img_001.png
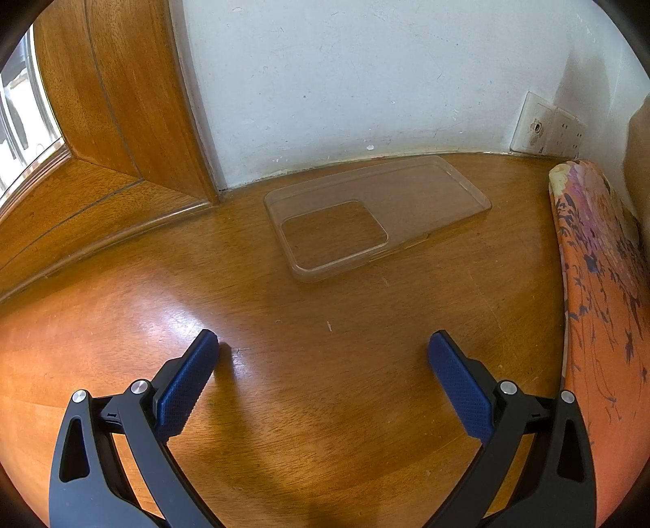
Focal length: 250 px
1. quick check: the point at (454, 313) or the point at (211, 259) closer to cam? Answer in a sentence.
Of the point at (454, 313) and the point at (211, 259), the lower depth value goes to the point at (454, 313).
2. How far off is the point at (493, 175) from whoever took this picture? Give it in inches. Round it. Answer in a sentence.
The distance between the camera and the point at (493, 175) comes out to 8 in.
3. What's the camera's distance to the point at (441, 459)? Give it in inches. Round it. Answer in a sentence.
The point at (441, 459) appears at a camera distance of 3 in.
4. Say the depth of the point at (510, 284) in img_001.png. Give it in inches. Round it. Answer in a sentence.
From where the picture was taken, the point at (510, 284) in img_001.png is about 5 in away.
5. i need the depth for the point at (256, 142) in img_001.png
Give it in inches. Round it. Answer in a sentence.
The distance between the camera and the point at (256, 142) in img_001.png comes out to 6 in.
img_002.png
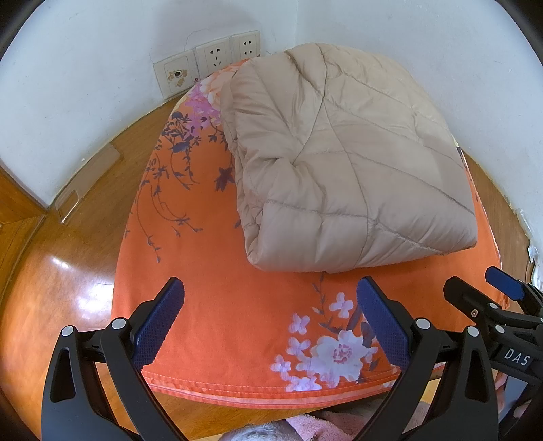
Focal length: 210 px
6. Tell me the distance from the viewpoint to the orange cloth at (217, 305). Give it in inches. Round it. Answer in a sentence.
The z-distance from the camera to the orange cloth at (217, 305) is 7 in.
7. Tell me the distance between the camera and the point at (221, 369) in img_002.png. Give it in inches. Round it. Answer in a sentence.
The estimated depth of the point at (221, 369) in img_002.png from the camera is 6 in.
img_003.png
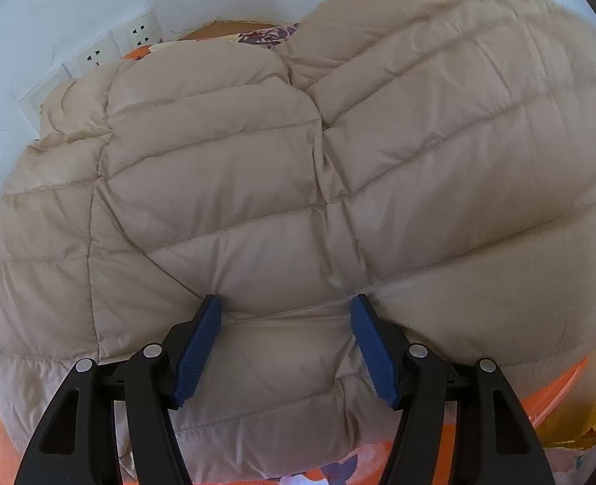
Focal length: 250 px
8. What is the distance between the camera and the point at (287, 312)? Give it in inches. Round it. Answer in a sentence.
The distance from the camera to the point at (287, 312) is 5 in.
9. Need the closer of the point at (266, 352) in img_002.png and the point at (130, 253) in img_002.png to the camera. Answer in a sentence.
In the depth comparison of the point at (266, 352) in img_002.png and the point at (130, 253) in img_002.png, the closer one is the point at (266, 352) in img_002.png.
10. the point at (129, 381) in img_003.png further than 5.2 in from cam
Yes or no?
No
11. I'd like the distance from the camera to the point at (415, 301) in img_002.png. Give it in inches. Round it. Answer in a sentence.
The z-distance from the camera to the point at (415, 301) in img_002.png is 6 in.
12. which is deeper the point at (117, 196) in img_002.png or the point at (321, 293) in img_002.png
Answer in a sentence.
Between the point at (117, 196) in img_002.png and the point at (321, 293) in img_002.png, the greater distance from the camera belongs to the point at (117, 196) in img_002.png.
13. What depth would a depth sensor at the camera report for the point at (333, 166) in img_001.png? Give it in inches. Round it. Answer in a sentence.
The point at (333, 166) in img_001.png sits 8 in from the camera.
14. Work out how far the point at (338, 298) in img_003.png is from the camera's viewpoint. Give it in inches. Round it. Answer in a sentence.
The range from the camera to the point at (338, 298) in img_003.png is 5 in.
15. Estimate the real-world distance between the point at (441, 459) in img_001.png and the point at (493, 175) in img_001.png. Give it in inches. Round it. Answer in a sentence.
The point at (441, 459) in img_001.png and the point at (493, 175) in img_001.png sit about 10 in from each other.
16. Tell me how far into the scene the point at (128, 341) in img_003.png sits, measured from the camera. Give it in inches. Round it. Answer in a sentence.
Along the camera's viewing axis, the point at (128, 341) in img_003.png is 3 in out.
